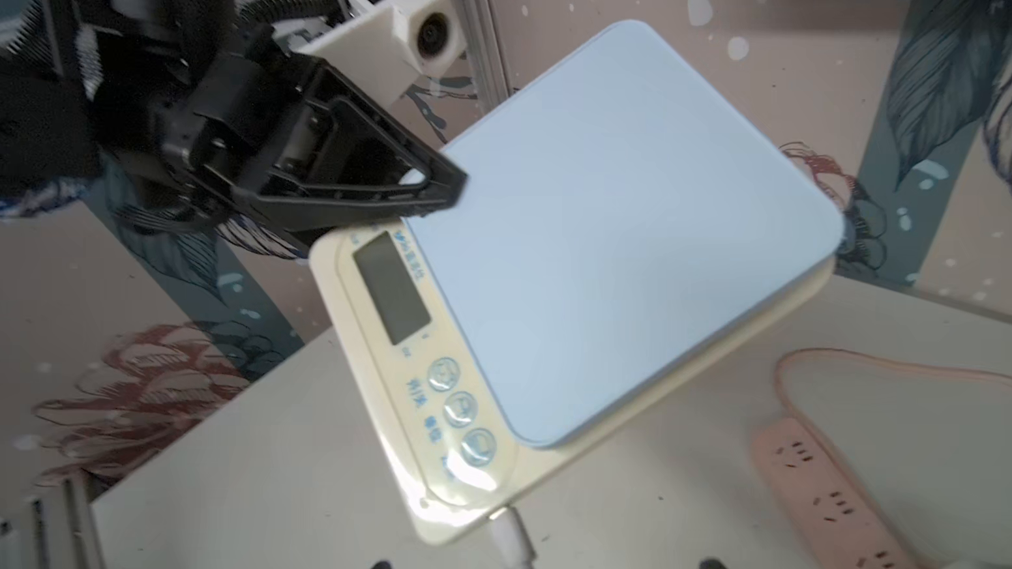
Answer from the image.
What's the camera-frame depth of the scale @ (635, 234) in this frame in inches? 6.0in
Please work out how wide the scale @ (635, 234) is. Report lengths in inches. 6.6in
